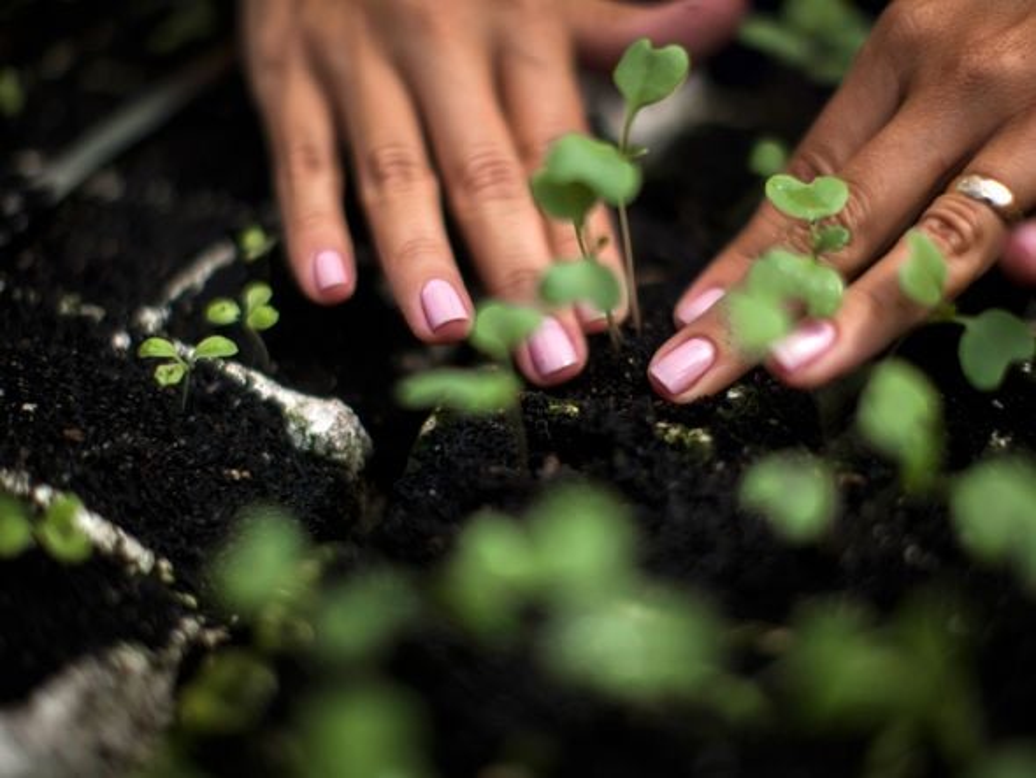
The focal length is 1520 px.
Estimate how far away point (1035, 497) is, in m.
0.258
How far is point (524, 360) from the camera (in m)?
0.345
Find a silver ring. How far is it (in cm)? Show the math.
Position in the image: (989, 195)
Edges: (959, 178), (1021, 215)
Size in the image = √((1021 − 959)² + (215 − 178)²) = 72 px
Physical size ≈ 1.6 cm
Depth = focal length × physical size / size in the image = 1520 × 1.6 / 72 = 33.8 cm
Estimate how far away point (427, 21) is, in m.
0.423
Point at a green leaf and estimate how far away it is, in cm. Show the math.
Position in the image: (903, 420)
Edges: (884, 362), (924, 485)
Size in the image = √((924 − 884)² + (485 − 362)²) = 129 px
Physical size ≈ 2.3 cm
Depth = focal length × physical size / size in the image = 1520 × 2.3 / 129 = 27.1 cm
